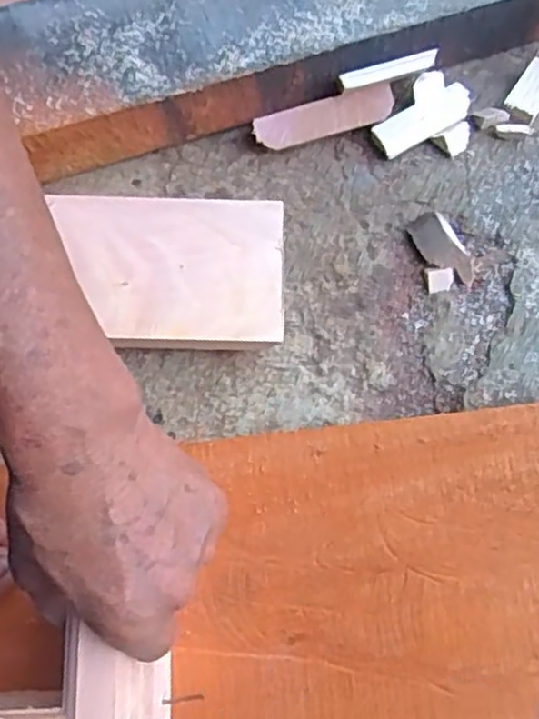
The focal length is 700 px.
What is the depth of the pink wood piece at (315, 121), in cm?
54.6
